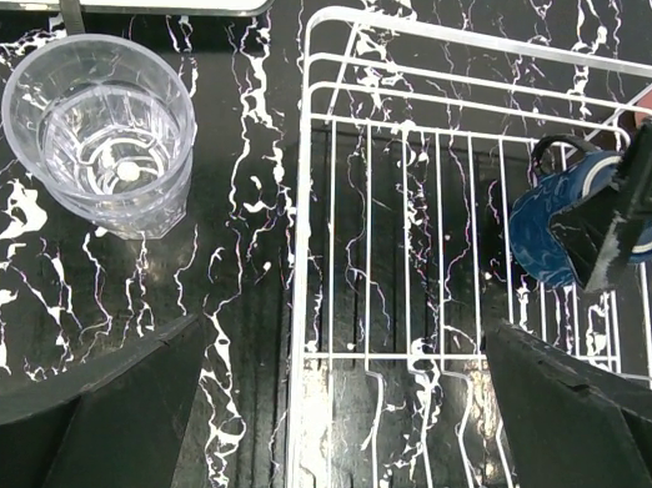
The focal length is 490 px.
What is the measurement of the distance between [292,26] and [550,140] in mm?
243

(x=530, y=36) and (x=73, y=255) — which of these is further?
(x=530, y=36)

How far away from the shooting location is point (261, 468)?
0.346m

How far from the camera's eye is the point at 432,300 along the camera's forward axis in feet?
1.310

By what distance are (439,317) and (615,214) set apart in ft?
0.580

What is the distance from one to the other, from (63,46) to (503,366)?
242 mm

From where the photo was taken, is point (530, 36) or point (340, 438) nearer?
point (340, 438)

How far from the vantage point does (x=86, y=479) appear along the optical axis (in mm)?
83

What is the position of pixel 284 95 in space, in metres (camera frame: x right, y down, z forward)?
(-0.034, -0.123, 0.413)

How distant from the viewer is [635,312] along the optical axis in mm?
435

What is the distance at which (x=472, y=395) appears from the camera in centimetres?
38.8

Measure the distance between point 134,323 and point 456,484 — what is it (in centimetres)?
27.5

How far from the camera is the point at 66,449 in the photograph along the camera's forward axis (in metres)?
0.077

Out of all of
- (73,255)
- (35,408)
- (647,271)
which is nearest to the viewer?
(35,408)

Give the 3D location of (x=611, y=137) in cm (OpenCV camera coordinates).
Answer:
(28.5, -10.6, 47.3)

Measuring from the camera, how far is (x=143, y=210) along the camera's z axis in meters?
0.289

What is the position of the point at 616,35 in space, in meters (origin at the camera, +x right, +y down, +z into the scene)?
(0.306, -0.220, 0.503)

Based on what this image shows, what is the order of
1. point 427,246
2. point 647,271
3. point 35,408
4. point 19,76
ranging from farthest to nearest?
point 647,271
point 427,246
point 19,76
point 35,408

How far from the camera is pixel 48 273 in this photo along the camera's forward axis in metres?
0.349

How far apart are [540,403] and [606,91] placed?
486mm

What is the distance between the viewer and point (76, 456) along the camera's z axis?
0.263ft

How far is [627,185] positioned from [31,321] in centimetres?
37.8

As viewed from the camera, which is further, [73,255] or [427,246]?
[427,246]
